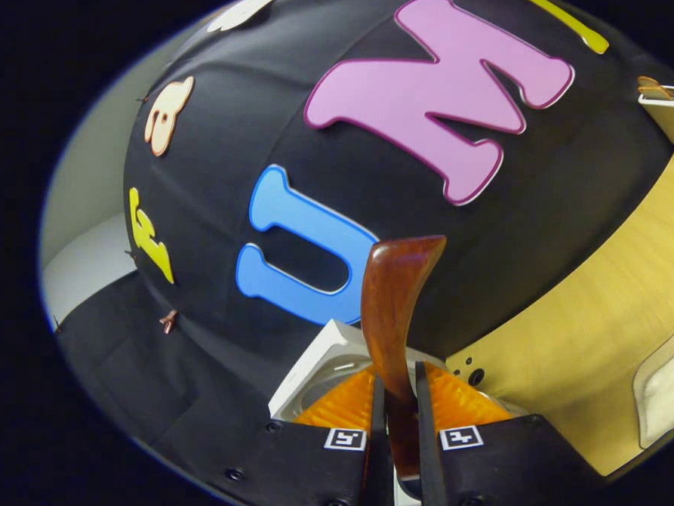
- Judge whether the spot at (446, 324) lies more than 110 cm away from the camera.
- Nope.
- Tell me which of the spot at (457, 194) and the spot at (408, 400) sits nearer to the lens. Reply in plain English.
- Between the spot at (457, 194) and the spot at (408, 400), the lens is nearest to the spot at (408, 400).
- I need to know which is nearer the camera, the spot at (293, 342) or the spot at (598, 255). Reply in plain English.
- Of the spot at (293, 342) and the spot at (598, 255), the one in front from the camera's view is the spot at (598, 255).
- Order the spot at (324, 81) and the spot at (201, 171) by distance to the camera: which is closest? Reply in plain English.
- In the comparison between the spot at (324, 81) and the spot at (201, 171), the closer to the camera is the spot at (324, 81).
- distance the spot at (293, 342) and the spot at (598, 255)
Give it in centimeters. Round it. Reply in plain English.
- The distance from the spot at (293, 342) to the spot at (598, 255) is 76 cm.
